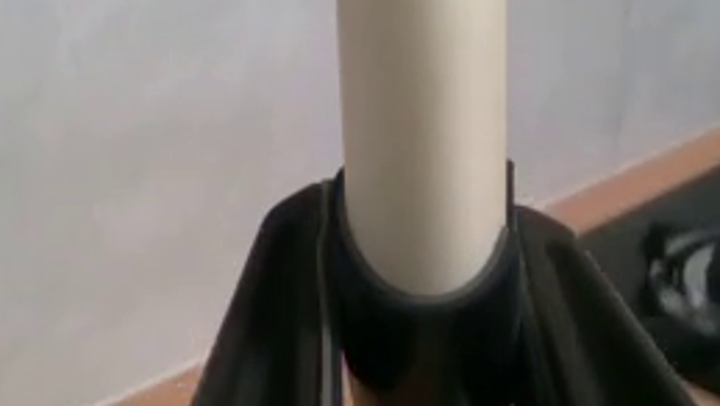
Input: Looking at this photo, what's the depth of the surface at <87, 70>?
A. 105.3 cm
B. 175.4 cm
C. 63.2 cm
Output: C.
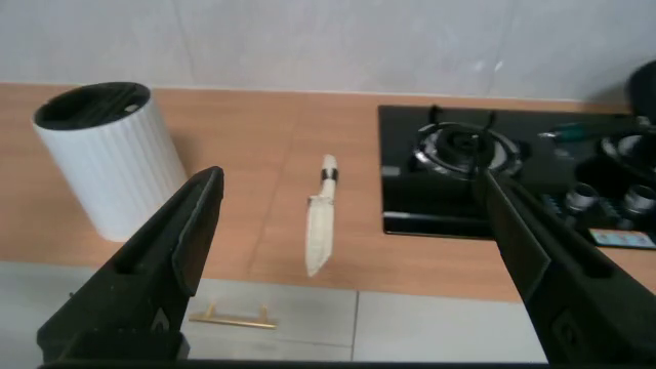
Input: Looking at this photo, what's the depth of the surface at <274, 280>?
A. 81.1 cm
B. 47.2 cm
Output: B.
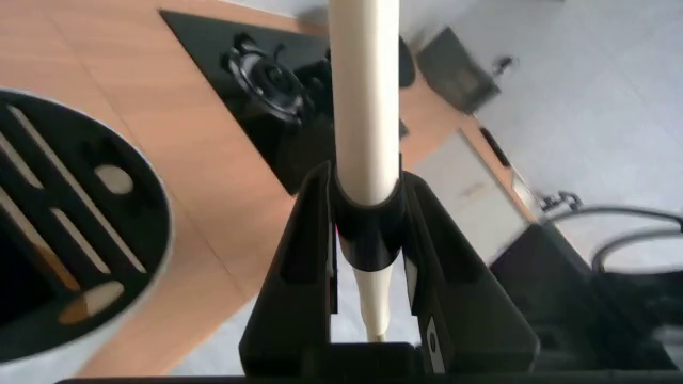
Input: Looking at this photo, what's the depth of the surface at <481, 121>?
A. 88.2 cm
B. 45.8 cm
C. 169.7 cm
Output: C.
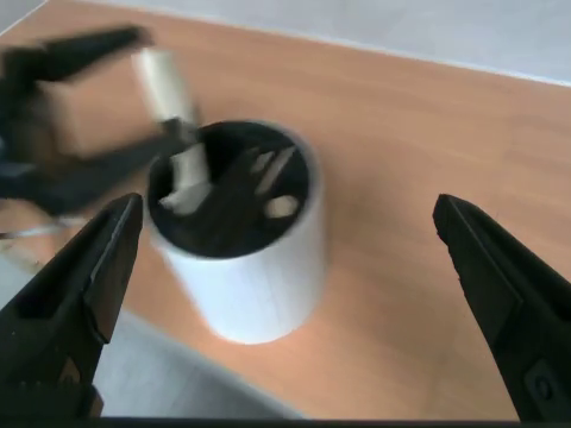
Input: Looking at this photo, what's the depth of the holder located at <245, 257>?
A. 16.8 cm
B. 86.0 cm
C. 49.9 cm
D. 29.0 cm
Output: D.
